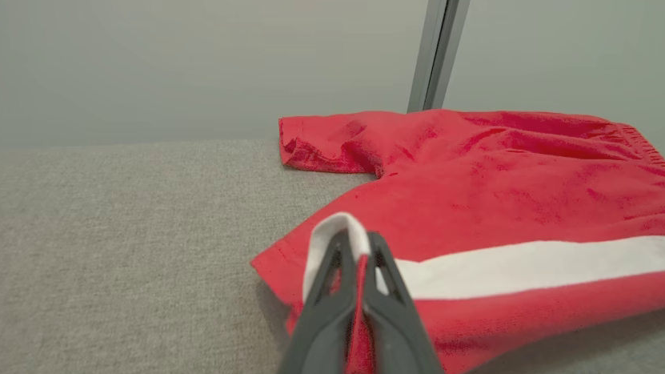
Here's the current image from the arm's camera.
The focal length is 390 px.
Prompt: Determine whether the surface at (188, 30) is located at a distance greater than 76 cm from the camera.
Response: no

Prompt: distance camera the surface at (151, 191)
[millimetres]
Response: 245 mm

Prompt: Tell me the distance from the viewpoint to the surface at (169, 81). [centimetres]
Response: 55.1 cm

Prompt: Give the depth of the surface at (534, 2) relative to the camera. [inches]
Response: 23.7 in

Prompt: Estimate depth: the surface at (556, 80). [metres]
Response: 0.683 m

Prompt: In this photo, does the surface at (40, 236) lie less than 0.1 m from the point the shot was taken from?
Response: no

